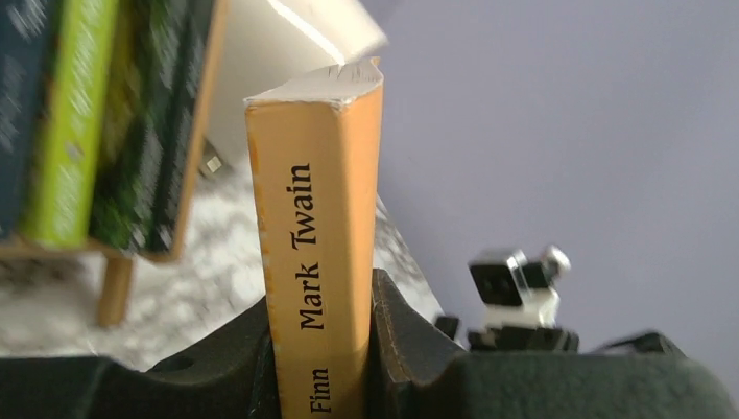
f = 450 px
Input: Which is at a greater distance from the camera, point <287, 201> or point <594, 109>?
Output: point <594, 109>
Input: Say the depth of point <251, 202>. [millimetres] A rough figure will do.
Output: 580 mm
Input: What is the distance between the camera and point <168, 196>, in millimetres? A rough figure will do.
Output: 273 mm
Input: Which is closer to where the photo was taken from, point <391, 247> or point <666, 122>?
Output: point <666, 122>
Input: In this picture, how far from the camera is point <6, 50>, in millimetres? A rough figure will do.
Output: 210 mm
